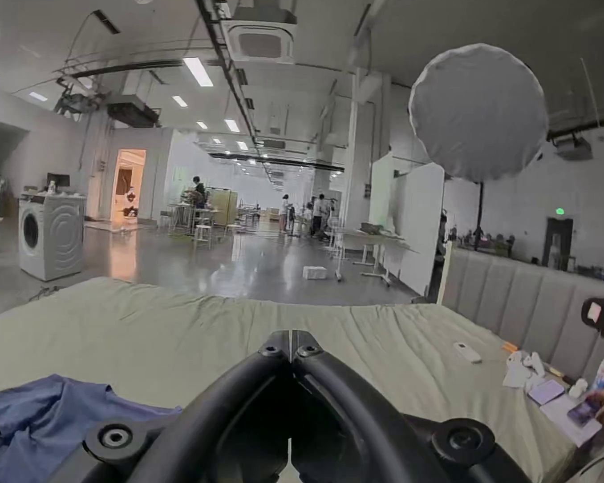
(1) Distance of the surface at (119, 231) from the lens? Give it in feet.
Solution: 16.5
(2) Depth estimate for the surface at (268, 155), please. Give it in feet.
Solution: 26.8
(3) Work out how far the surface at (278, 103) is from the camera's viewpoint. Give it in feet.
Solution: 26.8
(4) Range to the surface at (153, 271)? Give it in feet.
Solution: 9.6
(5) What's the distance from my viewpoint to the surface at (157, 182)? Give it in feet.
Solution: 21.1
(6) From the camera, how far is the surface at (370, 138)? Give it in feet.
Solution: 20.4
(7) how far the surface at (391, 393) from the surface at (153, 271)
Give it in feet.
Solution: 10.4
